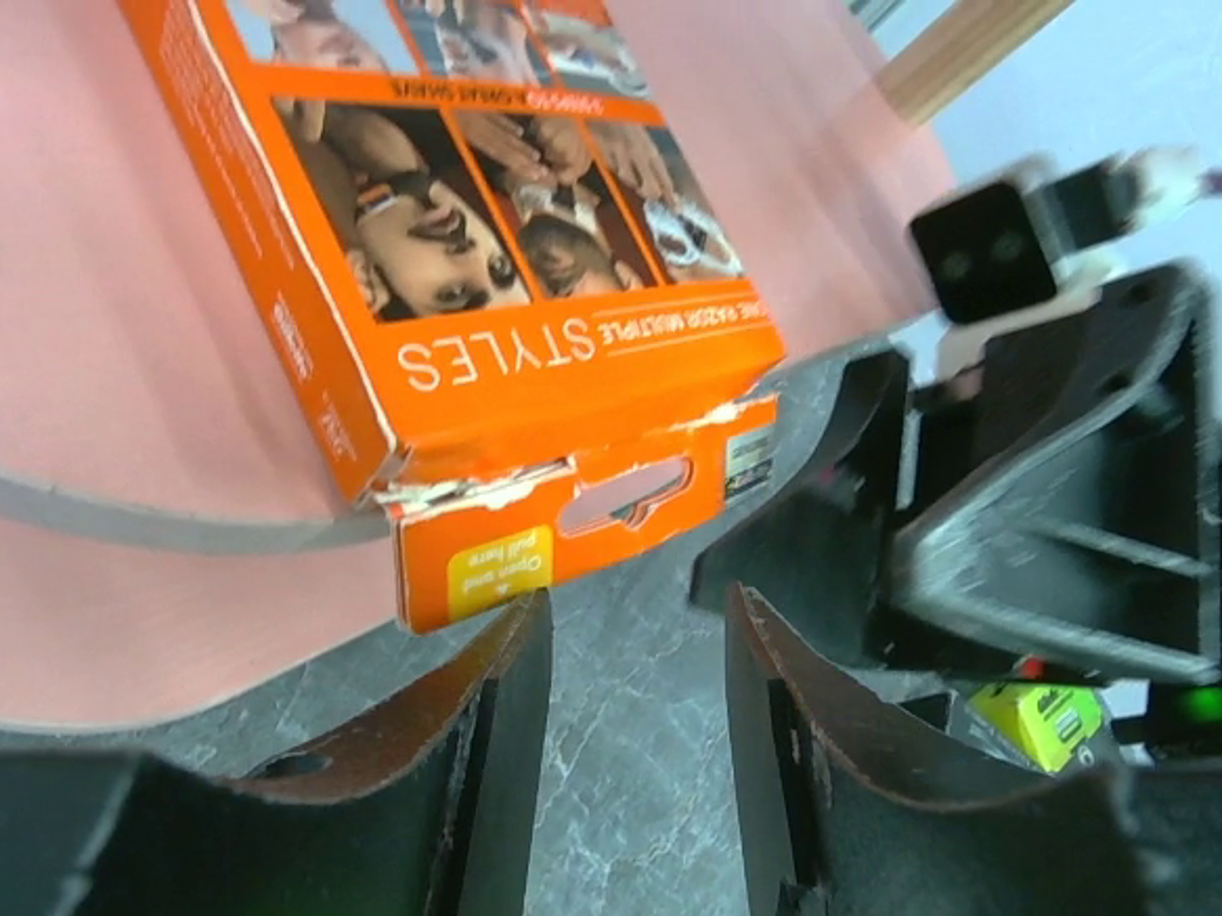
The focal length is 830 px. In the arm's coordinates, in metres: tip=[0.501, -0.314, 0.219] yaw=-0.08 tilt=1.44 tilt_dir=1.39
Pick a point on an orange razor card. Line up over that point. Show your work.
Orange razor card: at (487, 273)
Going straight down, the gripper lands at: (609, 624)
Error right in the picture ≈ -0.042 m
Error up in the picture ≈ 0.042 m
Picture right, in the arm's axes = (cos(yaw), sin(yaw)) = (cos(-0.08), sin(-0.08)) = (0.997, -0.080)
Picture up, in the arm's axes = (-sin(yaw), cos(yaw)) = (0.080, 0.997)
Move = error right × picture right + error up × picture up = -0.042 × (0.997, -0.080) + 0.042 × (0.080, 0.997) = (-0.039, 0.045) m
Goal = tip + move = (0.501, -0.314) + (-0.039, 0.045) = (0.462, -0.269) m
Distance to move = √((-0.039)² + 0.045²) = 0.060 m
Lined up before moving (within 0.02 m)? 0.060 ≥ 0.02, so no
